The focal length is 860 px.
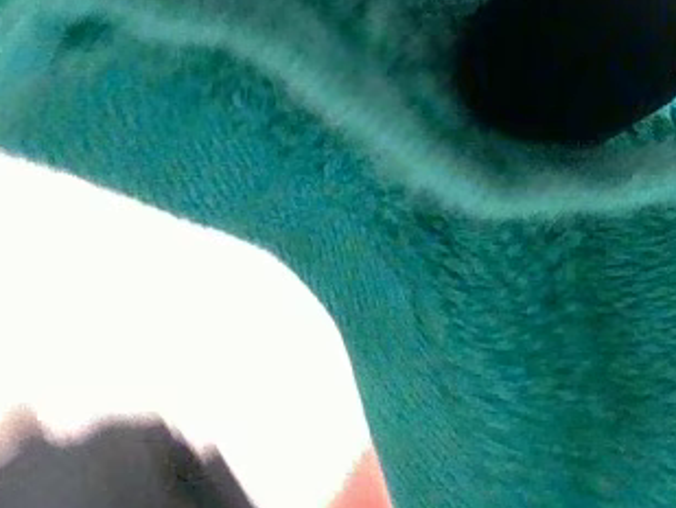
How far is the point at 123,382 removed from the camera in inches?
23.93

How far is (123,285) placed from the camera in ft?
1.920

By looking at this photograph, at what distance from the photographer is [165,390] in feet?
2.033

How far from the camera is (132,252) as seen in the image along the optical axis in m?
0.579

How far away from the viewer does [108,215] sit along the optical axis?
56.7cm

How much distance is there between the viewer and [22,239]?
560mm

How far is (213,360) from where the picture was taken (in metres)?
0.606

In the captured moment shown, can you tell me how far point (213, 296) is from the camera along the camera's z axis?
60.1cm

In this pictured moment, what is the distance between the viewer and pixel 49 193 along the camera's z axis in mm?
554
